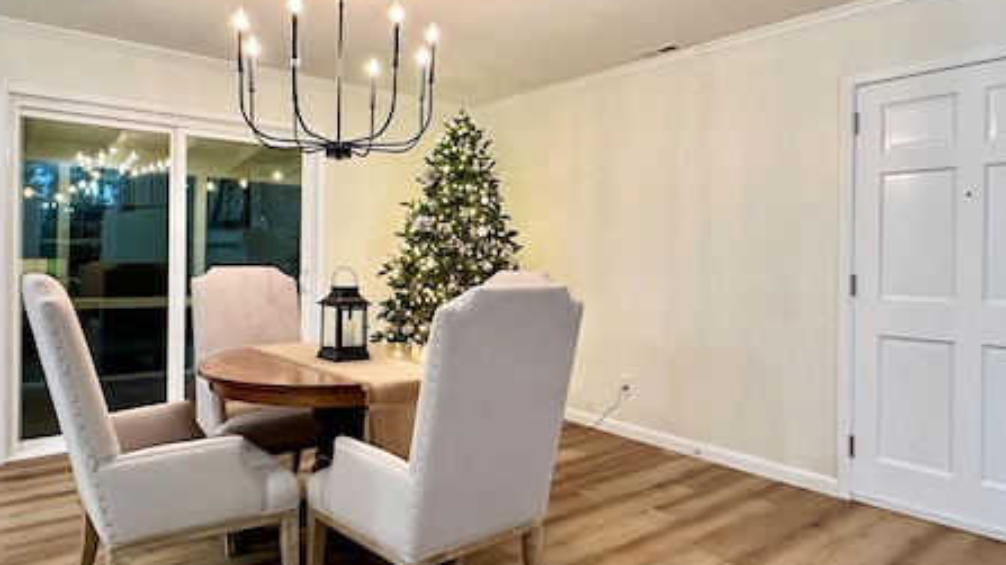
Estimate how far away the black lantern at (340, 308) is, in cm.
254.9
